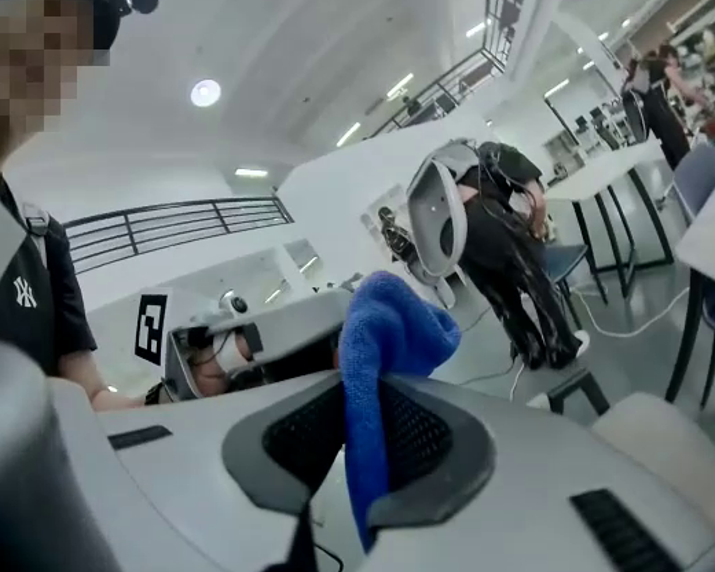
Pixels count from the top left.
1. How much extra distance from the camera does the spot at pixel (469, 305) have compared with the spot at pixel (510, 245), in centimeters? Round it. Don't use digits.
One hundred sixty-seven centimetres.
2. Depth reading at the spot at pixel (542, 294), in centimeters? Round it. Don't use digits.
Seventy-two centimetres.
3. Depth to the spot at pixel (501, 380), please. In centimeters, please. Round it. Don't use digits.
One hundred nineteen centimetres.
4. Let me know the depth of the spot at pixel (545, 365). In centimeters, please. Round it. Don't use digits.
Ninety-six centimetres.
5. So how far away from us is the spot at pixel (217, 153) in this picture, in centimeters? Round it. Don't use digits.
Three hundred seventy-one centimetres.
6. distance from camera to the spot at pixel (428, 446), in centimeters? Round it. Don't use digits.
Seven centimetres.
